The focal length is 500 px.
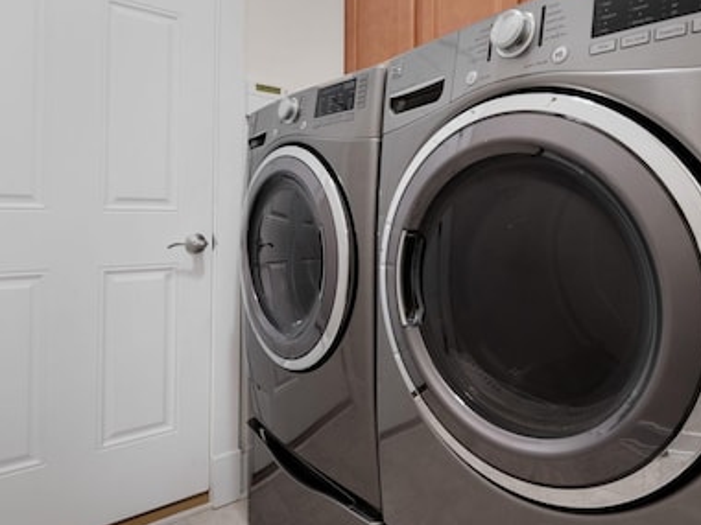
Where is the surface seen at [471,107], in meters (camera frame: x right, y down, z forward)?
(0.20, -0.25, 0.79)

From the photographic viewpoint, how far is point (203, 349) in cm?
176

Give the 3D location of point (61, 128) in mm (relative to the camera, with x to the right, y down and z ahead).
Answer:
(-815, -388, 1463)

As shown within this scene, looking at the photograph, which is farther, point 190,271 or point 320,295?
point 190,271

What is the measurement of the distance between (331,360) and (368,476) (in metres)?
0.25

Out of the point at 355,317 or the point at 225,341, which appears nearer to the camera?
the point at 355,317

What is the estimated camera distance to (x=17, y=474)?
149 centimetres

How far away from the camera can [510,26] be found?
723mm

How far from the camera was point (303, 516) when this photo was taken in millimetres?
1339

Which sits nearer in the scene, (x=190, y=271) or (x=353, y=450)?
(x=353, y=450)

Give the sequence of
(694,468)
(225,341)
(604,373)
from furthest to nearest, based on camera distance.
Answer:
(225,341) → (604,373) → (694,468)

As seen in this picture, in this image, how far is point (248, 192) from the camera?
151cm

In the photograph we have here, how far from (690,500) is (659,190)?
1.22 feet

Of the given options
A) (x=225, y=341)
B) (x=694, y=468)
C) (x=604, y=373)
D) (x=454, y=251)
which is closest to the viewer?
(x=694, y=468)

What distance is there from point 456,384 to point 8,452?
1.30 metres

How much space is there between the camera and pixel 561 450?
27.2 inches

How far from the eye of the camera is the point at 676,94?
563 mm

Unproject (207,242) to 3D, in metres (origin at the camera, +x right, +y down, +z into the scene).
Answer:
(-0.47, -0.07, 1.73)

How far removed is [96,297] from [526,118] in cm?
137

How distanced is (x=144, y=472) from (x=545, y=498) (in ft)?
4.47

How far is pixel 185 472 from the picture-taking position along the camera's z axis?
1.76 m

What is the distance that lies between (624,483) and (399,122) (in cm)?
69

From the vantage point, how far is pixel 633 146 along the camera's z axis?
59 cm
